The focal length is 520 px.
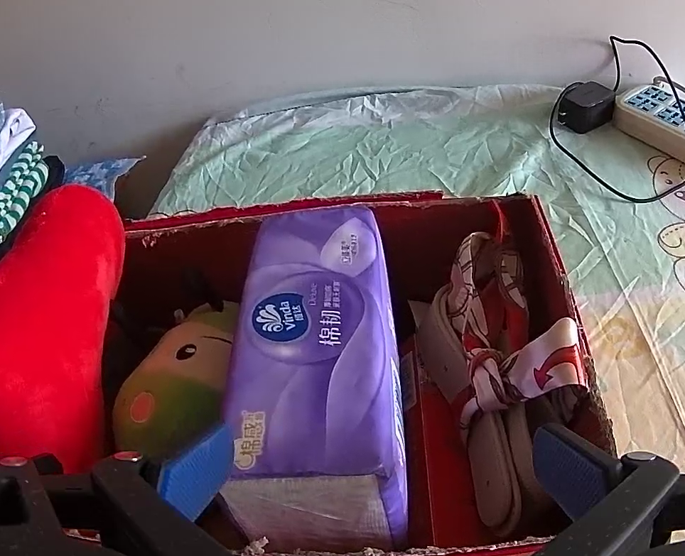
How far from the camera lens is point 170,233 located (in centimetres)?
28.7

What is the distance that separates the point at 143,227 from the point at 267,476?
188mm

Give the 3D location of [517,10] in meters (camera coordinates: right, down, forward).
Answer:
(0.190, -0.303, 0.518)

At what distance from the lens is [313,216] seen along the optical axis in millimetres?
253

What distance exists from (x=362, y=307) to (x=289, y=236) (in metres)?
0.06

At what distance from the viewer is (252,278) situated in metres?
0.22

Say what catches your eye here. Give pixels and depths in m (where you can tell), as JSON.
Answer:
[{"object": "purple tissue pack", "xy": [315, 347], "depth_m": 0.187}, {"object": "charger", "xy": [587, 108], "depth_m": 0.494}, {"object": "red plush pillow", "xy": [30, 326], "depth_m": 0.183}, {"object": "green plush toy", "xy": [173, 383], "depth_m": 0.219}, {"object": "red cardboard box", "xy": [570, 290]}]

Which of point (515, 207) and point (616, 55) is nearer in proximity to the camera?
point (515, 207)

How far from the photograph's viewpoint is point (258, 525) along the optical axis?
16.1 cm

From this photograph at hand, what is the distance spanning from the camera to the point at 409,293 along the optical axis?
30.8 centimetres

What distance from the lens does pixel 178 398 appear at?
213mm

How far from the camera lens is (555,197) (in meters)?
0.45

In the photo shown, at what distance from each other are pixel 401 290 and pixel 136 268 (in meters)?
0.16

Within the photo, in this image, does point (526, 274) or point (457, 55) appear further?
point (457, 55)

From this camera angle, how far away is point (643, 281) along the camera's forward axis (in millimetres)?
365

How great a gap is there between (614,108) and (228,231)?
17.96 inches

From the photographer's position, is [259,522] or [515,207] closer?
[259,522]

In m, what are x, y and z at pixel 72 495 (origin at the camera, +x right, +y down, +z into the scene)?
(-0.049, 0.038, 0.080)
